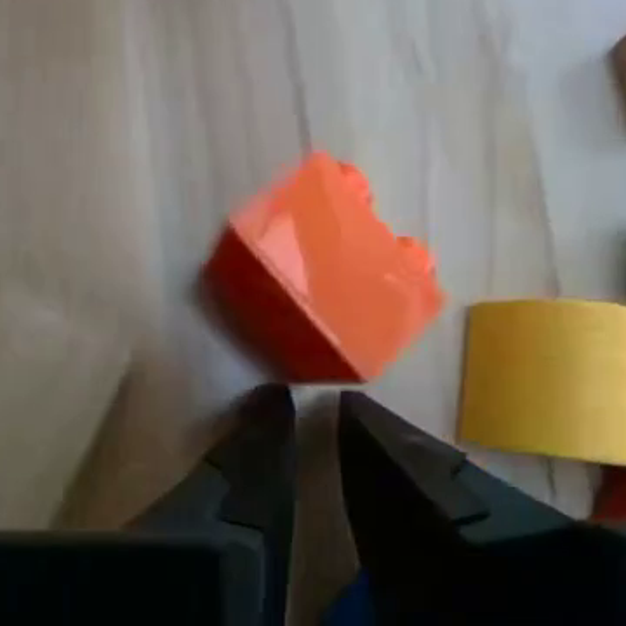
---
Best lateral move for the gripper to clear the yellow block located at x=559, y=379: left.
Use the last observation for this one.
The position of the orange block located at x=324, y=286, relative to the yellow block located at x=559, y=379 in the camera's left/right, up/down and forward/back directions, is 0.045 metres to the left, 0.016 metres up and 0.020 metres back.
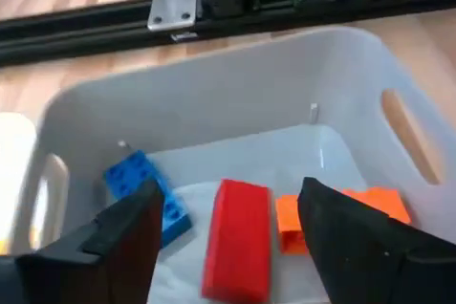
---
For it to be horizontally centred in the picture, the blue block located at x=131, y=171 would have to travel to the right.
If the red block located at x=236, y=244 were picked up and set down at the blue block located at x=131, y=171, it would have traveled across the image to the left.
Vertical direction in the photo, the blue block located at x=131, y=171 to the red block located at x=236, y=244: down.
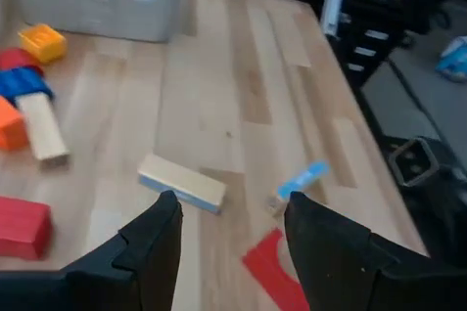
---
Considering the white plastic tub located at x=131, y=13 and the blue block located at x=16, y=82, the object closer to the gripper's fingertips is the blue block.
